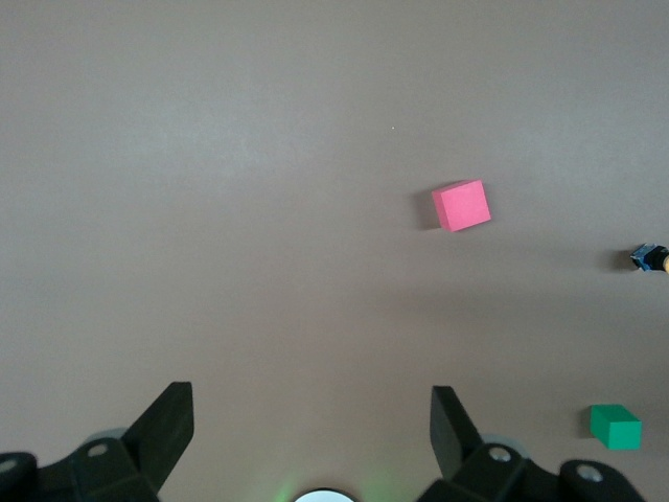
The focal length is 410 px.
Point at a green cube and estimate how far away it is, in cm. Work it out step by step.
Position in the image: (614, 426)
Edge pixels: (616, 405), (616, 449)
Size in the image = 449 − 405 = 44 px
True size ≈ 6.9 cm
Distance from the camera = focal length × true size ÷ size in the image = 410 × 6.9 ÷ 44 = 64.3 cm
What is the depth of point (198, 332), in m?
0.68
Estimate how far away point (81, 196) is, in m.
0.64
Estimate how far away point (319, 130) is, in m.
0.61
